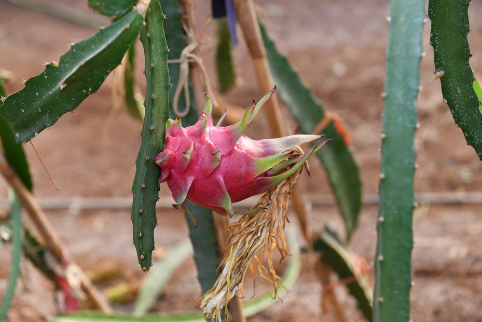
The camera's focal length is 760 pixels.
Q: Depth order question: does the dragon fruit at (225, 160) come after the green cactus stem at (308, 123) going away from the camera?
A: no
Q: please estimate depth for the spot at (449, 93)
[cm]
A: 66.0 cm
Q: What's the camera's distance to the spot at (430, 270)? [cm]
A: 131.2 cm
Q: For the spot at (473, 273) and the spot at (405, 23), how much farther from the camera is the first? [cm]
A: 55.1 cm
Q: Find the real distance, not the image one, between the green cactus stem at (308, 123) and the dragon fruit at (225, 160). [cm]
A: 39.1 cm
